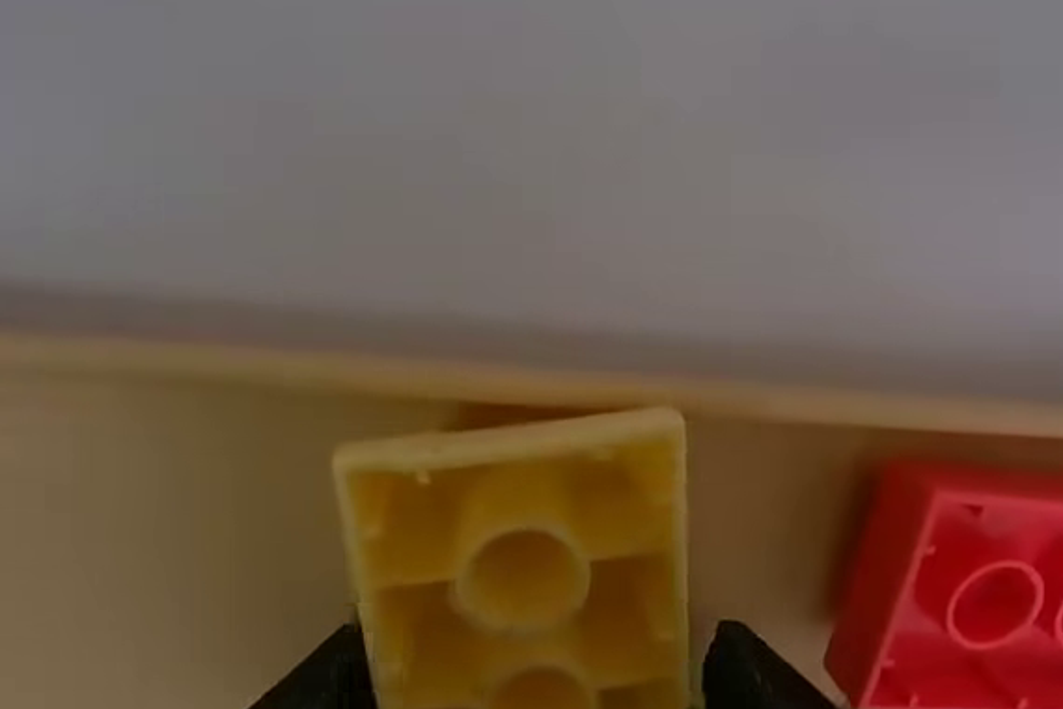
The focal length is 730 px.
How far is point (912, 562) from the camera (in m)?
0.087
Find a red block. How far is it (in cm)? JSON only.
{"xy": [998, 601], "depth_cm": 9.2}
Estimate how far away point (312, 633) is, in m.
0.096
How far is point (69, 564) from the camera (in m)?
0.088
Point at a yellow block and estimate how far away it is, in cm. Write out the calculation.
Location: (526, 506)
Edges: (369, 652), (688, 618)
Span in the image = √((688 - 369)² + (652 - 618)²) = 321 px
Real span ≈ 3.5 cm
Depth = focal length · real span / span in the image = 730 · 3.5 / 321 = 8.0 cm
